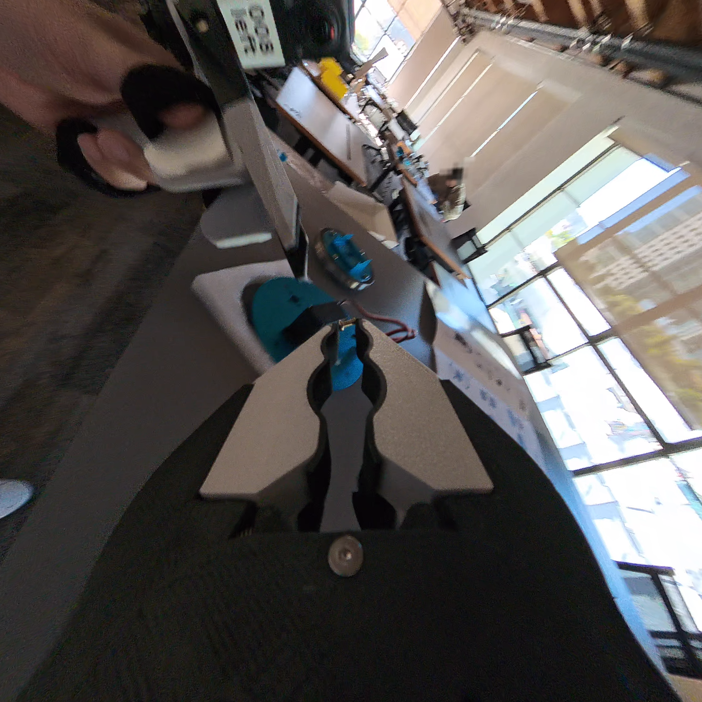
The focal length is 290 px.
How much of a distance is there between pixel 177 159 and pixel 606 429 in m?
3.90

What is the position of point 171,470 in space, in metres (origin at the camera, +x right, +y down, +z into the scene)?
(-0.042, 0.028, 0.069)

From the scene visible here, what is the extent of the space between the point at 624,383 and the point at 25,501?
4.20 meters

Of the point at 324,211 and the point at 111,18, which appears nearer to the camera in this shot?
the point at 111,18

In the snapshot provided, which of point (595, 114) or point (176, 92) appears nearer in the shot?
point (176, 92)

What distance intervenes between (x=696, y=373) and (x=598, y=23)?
4229 millimetres

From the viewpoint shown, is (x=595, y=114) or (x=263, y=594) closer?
(x=263, y=594)

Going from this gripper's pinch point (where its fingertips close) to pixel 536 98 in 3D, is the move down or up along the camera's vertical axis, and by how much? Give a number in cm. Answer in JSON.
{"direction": "up", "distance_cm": 417.9}

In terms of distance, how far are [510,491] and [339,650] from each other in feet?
0.15

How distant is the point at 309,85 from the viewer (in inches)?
103.76

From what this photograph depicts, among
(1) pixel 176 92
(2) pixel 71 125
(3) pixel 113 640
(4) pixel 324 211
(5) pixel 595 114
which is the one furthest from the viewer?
(5) pixel 595 114

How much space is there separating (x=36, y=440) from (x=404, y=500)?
4.512 feet

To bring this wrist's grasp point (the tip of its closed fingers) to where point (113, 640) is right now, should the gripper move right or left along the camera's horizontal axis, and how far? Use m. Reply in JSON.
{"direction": "left", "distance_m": 0.032}

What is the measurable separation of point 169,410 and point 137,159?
0.471 feet

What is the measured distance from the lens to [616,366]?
3023 mm

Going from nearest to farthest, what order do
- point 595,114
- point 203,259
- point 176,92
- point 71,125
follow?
1. point 176,92
2. point 71,125
3. point 203,259
4. point 595,114

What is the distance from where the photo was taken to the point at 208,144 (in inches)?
5.46

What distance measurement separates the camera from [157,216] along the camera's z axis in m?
1.70

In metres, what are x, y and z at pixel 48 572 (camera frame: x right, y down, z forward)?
(-0.117, 0.085, 0.114)

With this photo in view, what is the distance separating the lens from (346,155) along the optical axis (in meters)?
2.22

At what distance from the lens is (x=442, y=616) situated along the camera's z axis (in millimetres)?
43

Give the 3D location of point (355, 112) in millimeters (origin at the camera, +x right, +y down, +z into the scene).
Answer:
(46, -2631, 3248)

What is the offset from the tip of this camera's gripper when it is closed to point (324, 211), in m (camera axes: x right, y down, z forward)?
(-0.039, -0.198, 0.294)

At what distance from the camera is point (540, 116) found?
471.3 cm

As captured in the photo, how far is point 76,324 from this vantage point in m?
1.18

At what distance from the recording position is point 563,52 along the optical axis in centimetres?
458.8

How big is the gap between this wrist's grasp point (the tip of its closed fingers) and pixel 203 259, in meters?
0.16
